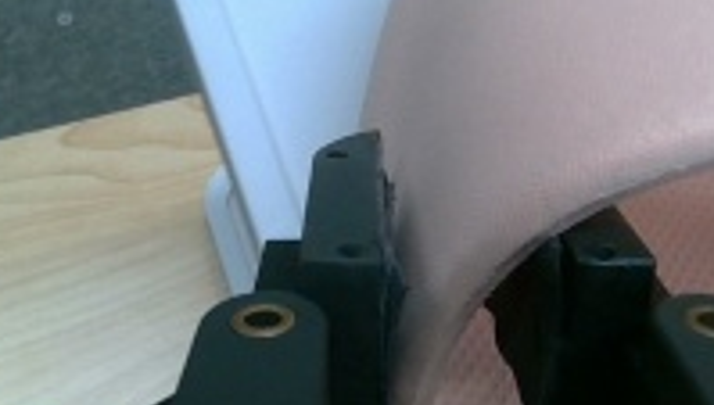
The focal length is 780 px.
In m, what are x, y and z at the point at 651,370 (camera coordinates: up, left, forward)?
(-0.016, -0.028, 0.074)

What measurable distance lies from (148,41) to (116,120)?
78.3 centimetres

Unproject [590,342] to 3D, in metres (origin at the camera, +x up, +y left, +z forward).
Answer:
(-0.014, -0.024, 0.080)

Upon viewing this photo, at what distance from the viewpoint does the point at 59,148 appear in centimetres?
33.2

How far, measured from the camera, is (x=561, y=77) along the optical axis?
0.083 meters

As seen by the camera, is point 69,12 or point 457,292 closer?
point 457,292

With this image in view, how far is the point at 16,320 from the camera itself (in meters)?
0.307

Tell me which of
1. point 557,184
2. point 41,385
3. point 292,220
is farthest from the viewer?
point 41,385

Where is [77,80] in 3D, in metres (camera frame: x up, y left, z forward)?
(0.164, 0.375, 1.045)

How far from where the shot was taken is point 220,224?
31.9 cm

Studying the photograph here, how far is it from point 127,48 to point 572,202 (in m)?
1.069

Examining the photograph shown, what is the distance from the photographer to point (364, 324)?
8.0 cm

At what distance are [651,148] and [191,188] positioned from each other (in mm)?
277

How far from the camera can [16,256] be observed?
315mm

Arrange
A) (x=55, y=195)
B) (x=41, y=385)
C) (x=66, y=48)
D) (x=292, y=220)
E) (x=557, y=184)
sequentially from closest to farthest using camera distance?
(x=557, y=184)
(x=292, y=220)
(x=41, y=385)
(x=55, y=195)
(x=66, y=48)

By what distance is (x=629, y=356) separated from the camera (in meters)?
0.079

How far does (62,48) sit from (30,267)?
826mm

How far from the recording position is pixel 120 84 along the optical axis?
105.1 cm

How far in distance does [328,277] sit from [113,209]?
26.6 centimetres

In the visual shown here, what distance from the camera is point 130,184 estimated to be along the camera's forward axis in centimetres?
33.0

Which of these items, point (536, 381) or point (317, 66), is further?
point (317, 66)

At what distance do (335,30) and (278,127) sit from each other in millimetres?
27

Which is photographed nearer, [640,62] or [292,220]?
[640,62]
